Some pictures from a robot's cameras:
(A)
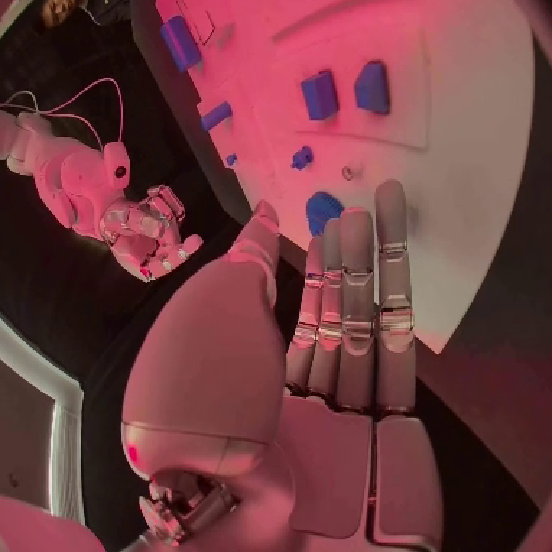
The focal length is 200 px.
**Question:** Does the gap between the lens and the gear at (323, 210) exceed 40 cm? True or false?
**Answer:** false

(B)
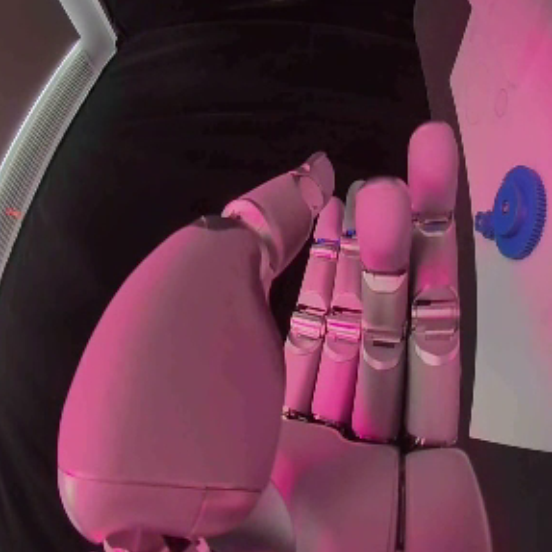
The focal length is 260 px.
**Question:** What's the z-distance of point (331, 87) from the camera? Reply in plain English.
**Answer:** Around 78 cm.

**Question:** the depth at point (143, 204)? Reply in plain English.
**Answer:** Estimated at 79 cm.

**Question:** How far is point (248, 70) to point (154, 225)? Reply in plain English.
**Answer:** It comes to 60 cm.

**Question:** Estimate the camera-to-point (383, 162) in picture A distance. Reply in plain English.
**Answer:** Maybe 11 cm.

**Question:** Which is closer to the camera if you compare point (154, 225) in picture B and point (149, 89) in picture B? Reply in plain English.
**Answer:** Point (154, 225) in picture B, I think.

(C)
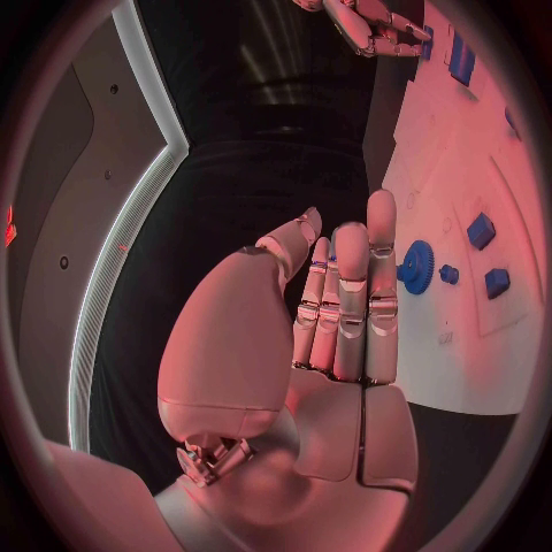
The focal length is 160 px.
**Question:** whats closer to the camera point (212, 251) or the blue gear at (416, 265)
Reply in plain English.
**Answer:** The blue gear at (416, 265), by the look of it.

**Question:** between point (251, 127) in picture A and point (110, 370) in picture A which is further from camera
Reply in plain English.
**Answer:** Probably point (110, 370) in picture A.

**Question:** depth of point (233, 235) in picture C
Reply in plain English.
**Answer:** I'd estimate 80 cm.

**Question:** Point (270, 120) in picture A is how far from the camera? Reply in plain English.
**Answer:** That's 18 cm.

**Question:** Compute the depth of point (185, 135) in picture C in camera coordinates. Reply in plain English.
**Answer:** The depth is 132 cm.

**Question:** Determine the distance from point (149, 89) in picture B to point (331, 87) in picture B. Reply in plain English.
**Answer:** approx 82 cm

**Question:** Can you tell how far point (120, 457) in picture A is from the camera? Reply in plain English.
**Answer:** Approximately 61 cm.

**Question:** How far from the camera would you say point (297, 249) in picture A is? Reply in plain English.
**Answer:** Looks like 34 cm.

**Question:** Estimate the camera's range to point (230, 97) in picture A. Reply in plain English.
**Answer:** It's 19 cm away.

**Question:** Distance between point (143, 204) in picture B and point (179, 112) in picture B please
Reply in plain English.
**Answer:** ~34 cm

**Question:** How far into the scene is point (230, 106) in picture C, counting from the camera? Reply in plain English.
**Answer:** It's about 102 cm away.

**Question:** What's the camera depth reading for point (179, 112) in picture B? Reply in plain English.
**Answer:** That's 89 cm.

